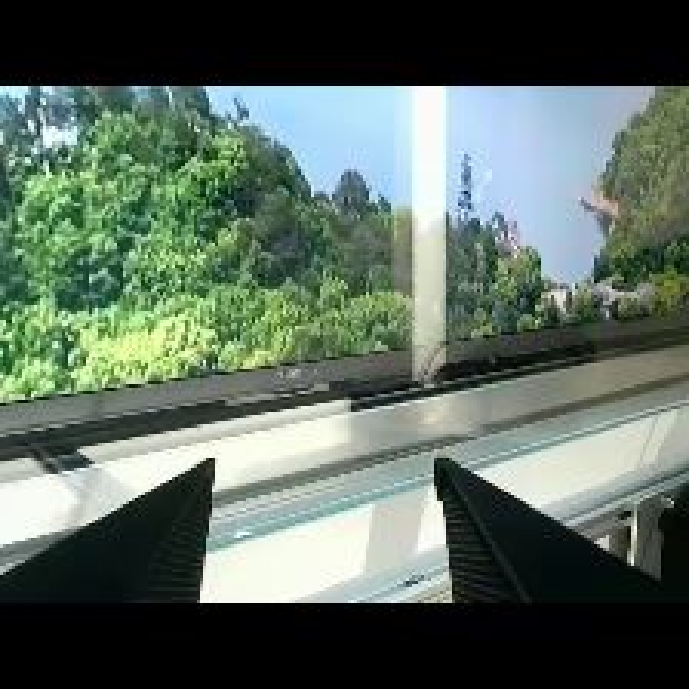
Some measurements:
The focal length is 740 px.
Operator: Depth estimate for the point at x=90, y=139, please. Report lengths in cm. Leave out the unit.
Robot: 28
Operator: depth of the point at x=635, y=361 relative to the point at x=373, y=269, how much more
Report lengths in cm. Leave out the unit.
Robot: 14
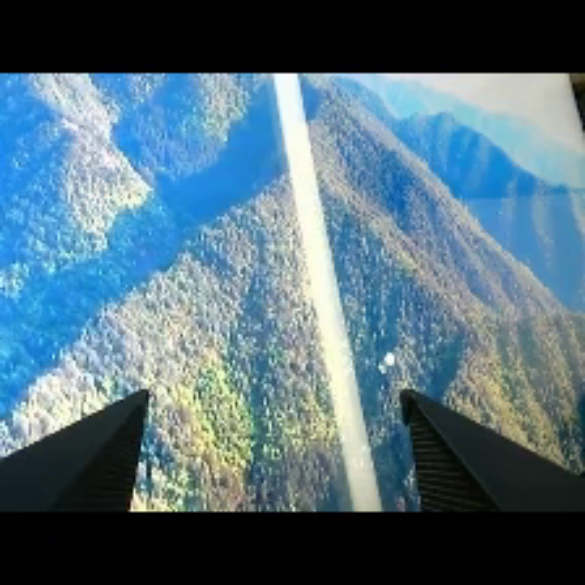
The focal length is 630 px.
Operator: Depth estimate for the point at x=583, y=116, please. Report lengths in cm. Leave out the unit.
Robot: 89
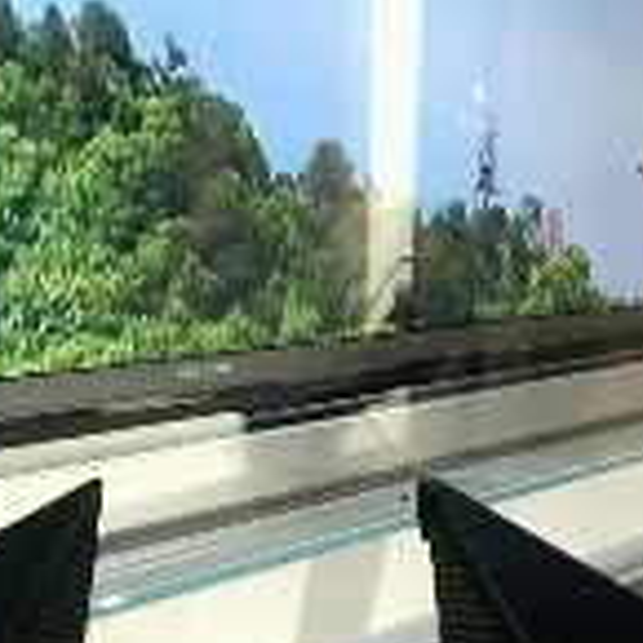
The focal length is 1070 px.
Operator: Depth estimate for the point at x=46, y=312, please. Report lengths in cm. Leave out the unit.
Robot: 31
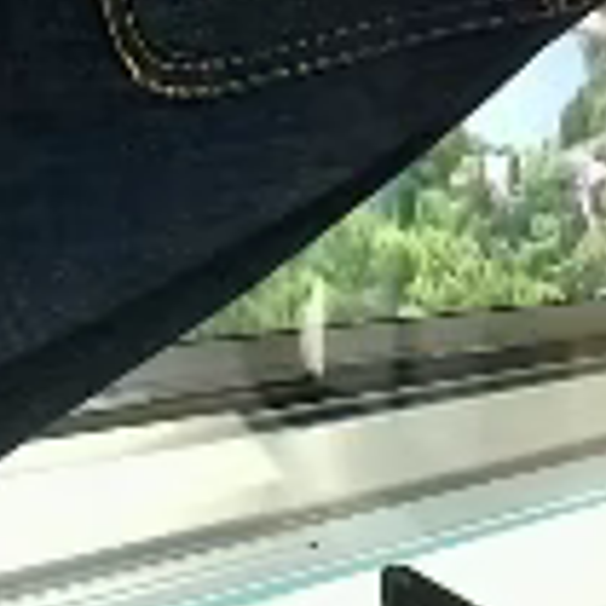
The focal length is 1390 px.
Operator: Depth estimate for the point at x=493, y=49, please. Report lengths in cm. Leave out the unit.
Robot: 40
